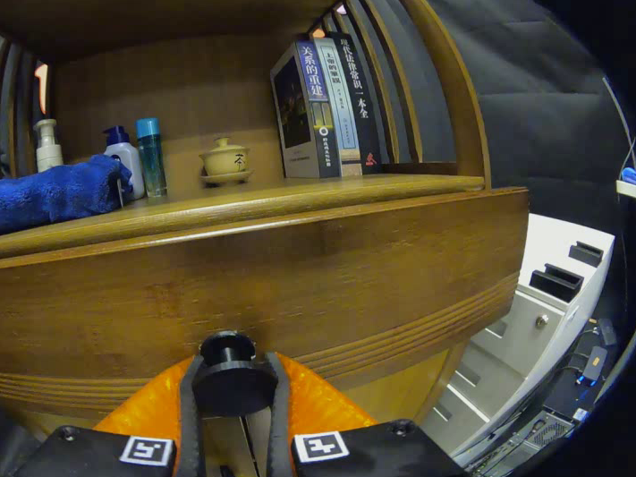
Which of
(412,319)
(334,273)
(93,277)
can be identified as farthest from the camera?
(412,319)

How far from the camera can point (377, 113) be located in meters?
0.397

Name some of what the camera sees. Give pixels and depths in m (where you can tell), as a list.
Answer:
- blue towel (46, 195): 0.169 m
- lidded cup (224, 159): 0.429 m
- countertop (191, 215)
- white cabinet (536, 304)
- pump bottle (47, 145): 0.285 m

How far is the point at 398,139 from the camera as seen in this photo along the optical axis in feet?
1.247

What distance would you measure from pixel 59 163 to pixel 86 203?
25.2 cm

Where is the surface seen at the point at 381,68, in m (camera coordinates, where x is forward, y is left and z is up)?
(0.344, -0.115, 0.276)

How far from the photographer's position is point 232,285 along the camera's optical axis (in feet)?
0.472

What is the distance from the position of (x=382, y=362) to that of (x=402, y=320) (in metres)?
0.039

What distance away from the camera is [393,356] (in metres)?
0.197

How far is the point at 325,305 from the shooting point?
6.57 inches

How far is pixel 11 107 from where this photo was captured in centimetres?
18.8

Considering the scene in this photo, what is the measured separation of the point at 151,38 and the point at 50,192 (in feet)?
1.516

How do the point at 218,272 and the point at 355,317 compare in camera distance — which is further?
the point at 355,317

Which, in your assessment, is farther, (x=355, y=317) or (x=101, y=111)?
(x=101, y=111)

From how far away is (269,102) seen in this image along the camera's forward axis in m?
0.508

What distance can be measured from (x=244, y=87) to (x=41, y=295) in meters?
0.542

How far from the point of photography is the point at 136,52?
373mm

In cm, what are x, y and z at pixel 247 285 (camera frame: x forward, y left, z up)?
(14.7, 3.6, -2.8)
